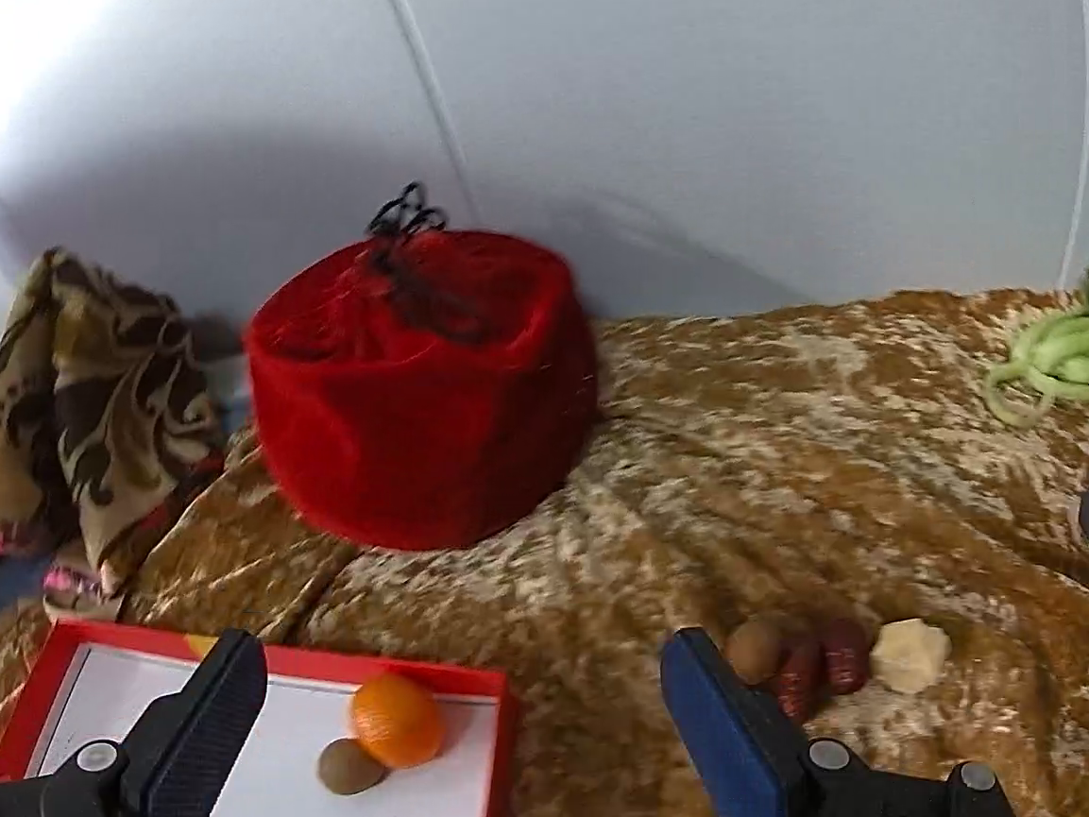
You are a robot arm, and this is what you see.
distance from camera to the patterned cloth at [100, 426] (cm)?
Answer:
About 29.3 centimeters.
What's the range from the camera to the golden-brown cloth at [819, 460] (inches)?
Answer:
8.1 inches.
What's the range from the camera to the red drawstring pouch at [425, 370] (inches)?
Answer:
The red drawstring pouch at [425, 370] sits about 8.4 inches away.
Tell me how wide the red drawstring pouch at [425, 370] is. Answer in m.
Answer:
Best guess: 0.161 meters.
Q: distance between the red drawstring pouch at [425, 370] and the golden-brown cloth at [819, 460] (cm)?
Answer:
Around 16.3 centimeters.
